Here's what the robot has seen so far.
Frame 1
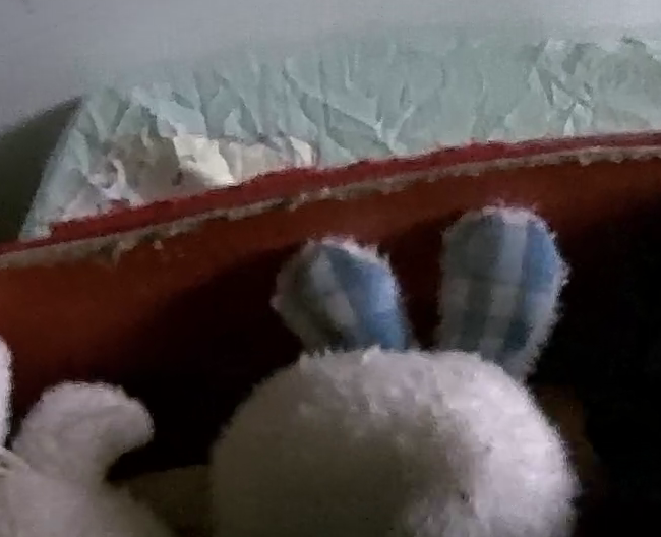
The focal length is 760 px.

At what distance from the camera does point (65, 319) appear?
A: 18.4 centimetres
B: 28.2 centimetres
A: 18.4 centimetres
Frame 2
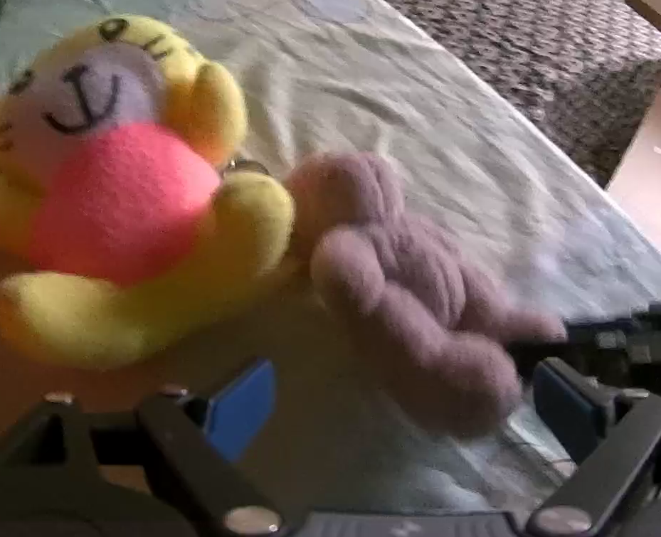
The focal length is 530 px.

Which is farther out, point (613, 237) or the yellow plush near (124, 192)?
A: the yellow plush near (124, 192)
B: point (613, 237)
B: point (613, 237)
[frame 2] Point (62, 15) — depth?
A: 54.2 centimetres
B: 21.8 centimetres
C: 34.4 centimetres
C: 34.4 centimetres
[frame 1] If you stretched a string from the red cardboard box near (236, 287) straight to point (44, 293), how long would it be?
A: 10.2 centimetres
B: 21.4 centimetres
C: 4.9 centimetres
C: 4.9 centimetres
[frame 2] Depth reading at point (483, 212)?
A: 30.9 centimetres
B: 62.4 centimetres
A: 30.9 centimetres
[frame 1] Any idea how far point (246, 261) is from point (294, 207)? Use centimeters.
1.8 centimetres
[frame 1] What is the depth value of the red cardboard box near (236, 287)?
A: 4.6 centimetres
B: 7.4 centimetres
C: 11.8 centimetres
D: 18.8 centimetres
D: 18.8 centimetres
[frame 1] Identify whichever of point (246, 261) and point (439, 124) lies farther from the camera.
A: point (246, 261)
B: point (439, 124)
B: point (439, 124)
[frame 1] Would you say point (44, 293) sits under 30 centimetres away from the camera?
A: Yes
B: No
A: Yes
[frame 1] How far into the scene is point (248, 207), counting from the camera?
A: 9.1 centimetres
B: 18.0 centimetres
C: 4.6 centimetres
B: 18.0 centimetres
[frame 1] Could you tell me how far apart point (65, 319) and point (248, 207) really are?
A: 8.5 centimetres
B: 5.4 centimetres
B: 5.4 centimetres
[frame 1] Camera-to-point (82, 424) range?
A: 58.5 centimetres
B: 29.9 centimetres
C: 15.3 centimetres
C: 15.3 centimetres
